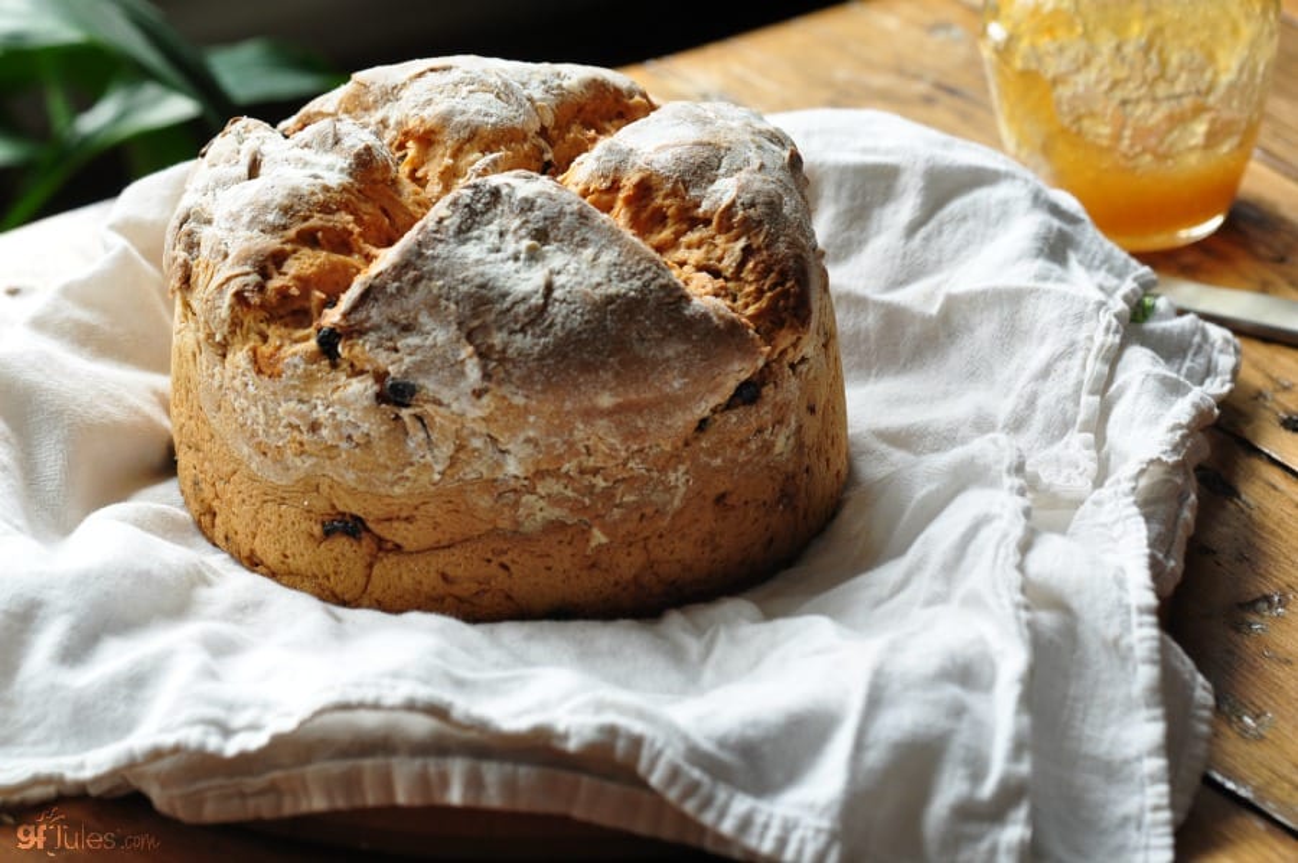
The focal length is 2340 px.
Between the round loaf of bread at 506,347 and the spot at 972,221, the one more in the foreground is the round loaf of bread at 506,347.
Looking through the camera, the spot at 643,673 is about 65.5 cm away.
From where the picture was taken, the spot at 413,557 is about 68.4 cm away.
Seen from the camera, the spot at 951,357 lies at a depth of 78.7 cm.
